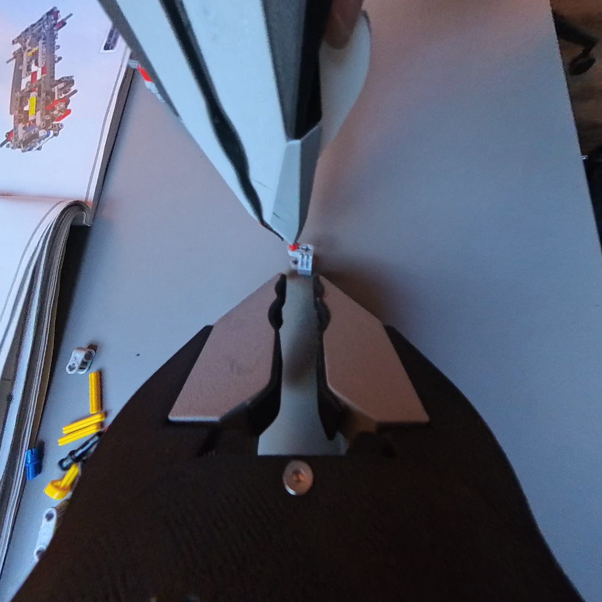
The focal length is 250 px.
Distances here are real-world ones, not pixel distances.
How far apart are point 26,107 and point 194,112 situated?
0.780ft

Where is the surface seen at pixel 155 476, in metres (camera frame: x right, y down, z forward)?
(-0.031, 0.037, 0.053)

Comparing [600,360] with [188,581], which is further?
[600,360]

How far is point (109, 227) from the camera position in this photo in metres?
0.178

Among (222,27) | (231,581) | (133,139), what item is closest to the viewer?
(231,581)

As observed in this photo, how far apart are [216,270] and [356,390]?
0.124m

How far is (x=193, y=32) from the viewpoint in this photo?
64 millimetres

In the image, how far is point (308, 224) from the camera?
0.539 feet

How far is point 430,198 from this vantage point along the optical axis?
0.160m

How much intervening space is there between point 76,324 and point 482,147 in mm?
287

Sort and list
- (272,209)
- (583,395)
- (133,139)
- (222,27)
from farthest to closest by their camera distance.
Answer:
(133,139), (583,395), (272,209), (222,27)

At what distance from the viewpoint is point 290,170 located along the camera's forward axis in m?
0.084

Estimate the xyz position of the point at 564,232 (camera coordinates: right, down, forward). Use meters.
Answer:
(0.153, -0.040, 0.146)

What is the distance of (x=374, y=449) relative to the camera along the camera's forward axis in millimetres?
58

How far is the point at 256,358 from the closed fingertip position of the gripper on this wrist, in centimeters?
8.0

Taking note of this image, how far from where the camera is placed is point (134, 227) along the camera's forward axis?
0.176 m

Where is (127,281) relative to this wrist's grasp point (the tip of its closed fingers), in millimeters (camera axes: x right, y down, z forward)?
(-115, 2, 15)

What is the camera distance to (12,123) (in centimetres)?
20.3

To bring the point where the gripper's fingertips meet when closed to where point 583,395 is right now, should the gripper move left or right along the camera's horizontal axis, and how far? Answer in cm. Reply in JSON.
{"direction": "right", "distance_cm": 14.3}

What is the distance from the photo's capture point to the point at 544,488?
0.120 m

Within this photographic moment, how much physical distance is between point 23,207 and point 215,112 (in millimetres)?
172

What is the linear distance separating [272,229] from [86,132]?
0.621 feet

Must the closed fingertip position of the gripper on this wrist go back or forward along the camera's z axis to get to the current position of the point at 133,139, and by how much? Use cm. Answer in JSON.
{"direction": "forward", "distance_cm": 4.1}

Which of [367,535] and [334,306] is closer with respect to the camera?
[367,535]

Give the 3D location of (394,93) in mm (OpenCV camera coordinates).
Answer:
(67, -147, 180)

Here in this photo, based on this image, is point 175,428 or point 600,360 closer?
point 175,428

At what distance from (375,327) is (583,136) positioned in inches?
54.59
